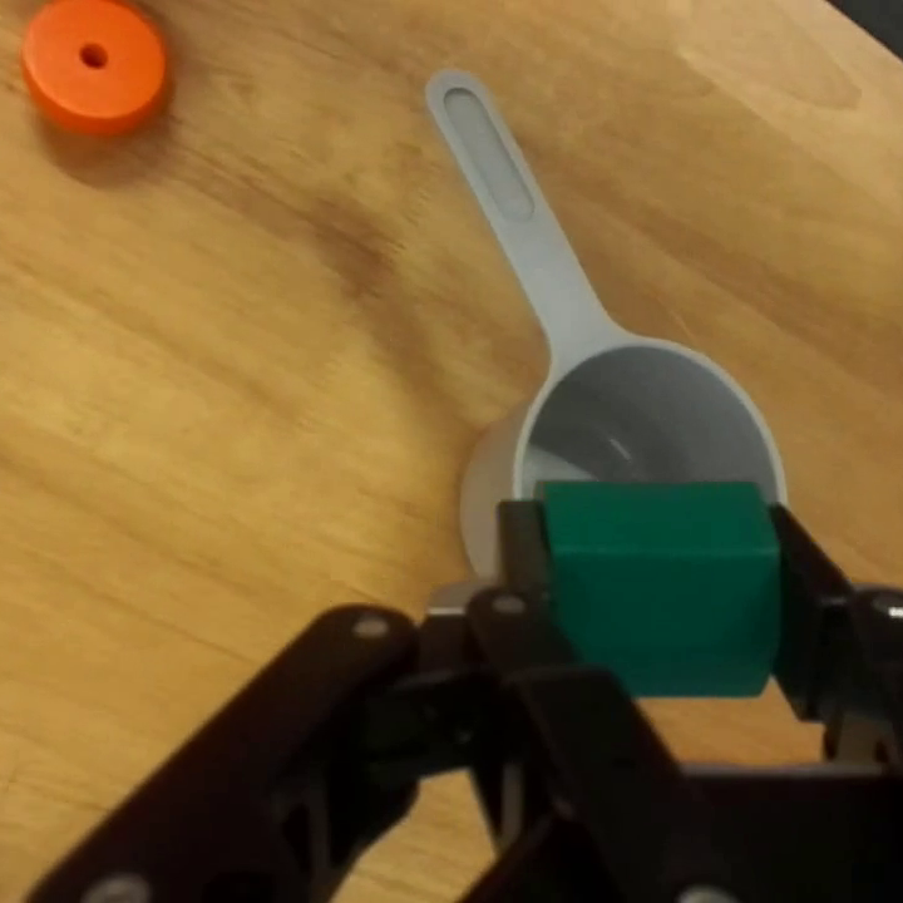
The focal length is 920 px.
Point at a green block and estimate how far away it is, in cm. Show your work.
Location: (662, 547)
Edge pixels: (660, 484), (660, 695)
Size in pixels = 695 - 484 = 211 px
True size ≈ 3.6 cm
Distance from the camera = focal length · true size / size in pixels = 920 · 3.6 / 211 = 15.7 cm
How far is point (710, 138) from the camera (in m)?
0.351
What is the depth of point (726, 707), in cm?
31.2
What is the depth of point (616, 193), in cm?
33.1
